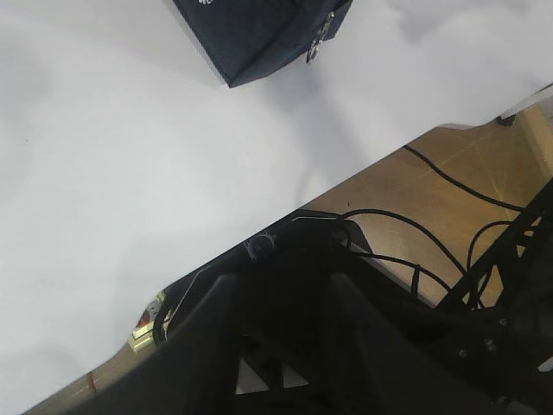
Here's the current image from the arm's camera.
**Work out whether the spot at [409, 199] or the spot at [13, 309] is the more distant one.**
spot at [409, 199]

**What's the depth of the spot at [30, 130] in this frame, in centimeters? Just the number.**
31

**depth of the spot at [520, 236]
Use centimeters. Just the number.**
52

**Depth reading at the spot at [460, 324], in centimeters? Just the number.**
39

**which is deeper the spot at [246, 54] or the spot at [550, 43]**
spot at [550, 43]

